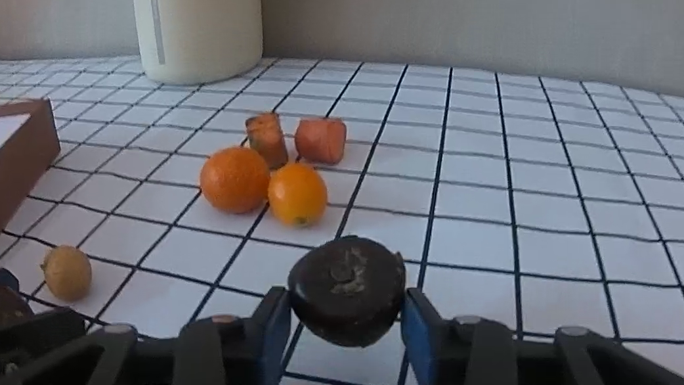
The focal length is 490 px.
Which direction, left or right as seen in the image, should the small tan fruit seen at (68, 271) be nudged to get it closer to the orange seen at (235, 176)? Right
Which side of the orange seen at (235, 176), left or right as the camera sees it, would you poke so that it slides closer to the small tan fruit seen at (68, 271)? Right
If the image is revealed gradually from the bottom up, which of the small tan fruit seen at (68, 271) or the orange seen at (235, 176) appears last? The orange
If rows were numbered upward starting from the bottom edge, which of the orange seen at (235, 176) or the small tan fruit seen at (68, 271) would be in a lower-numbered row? The small tan fruit
